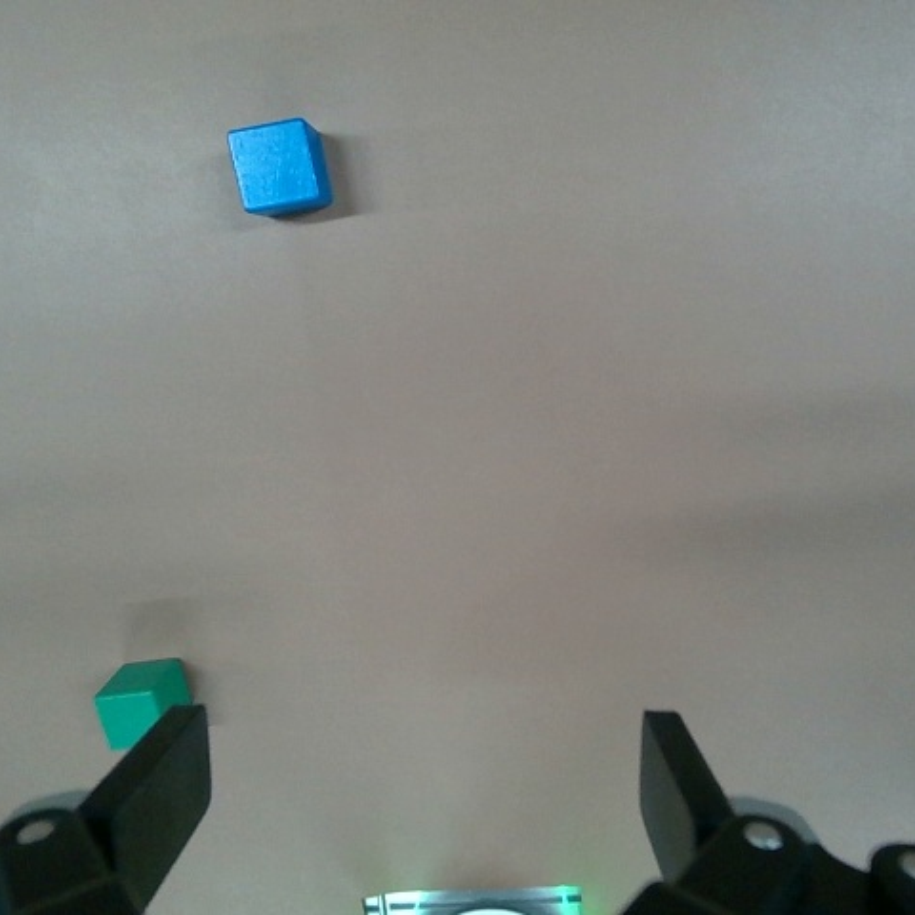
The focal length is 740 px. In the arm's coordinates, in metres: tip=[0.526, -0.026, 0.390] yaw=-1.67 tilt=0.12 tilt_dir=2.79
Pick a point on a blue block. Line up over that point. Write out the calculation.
Blue block: pixel (275, 157)
Where the gripper would land: (477, 417)
Error right in the picture ≈ -0.122 m
Error up in the picture ≈ 0.175 m
Picture right, in the arm's axes = (cos(yaw), sin(yaw)) = (cos(-1.67), sin(-1.67)) = (-0.099, -0.995)
Picture up, in the arm's axes = (-sin(yaw), cos(yaw)) = (0.995, -0.099)
Move = error right * picture right + error up * picture up = -0.122 * (-0.099, -0.995) + 0.175 * (0.995, -0.099) = (0.186, 0.104) m
Target = tip + move = (0.526, -0.026) + (0.186, 0.104) = (0.712, 0.078) m
Length of the move = sqrt(0.186^2 + 0.104^2) = 0.213 m
Lined up to begin with (within 0.02 m)? 0.213 >= 0.02, so no
